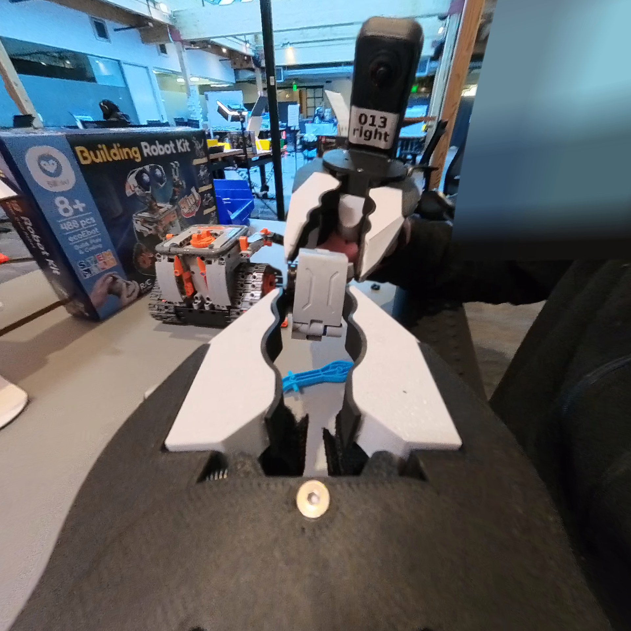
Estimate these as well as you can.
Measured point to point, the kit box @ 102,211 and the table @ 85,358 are 19.2 cm apart.
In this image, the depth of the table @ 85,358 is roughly 32.2 cm.
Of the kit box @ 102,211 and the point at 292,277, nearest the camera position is the point at 292,277.
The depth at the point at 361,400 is 7.3 cm.
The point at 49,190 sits 29.3 cm from the camera.
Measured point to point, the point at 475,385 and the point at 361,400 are 25.2 cm apart.
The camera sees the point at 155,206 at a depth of 42.5 cm.
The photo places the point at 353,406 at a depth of 7.1 cm.
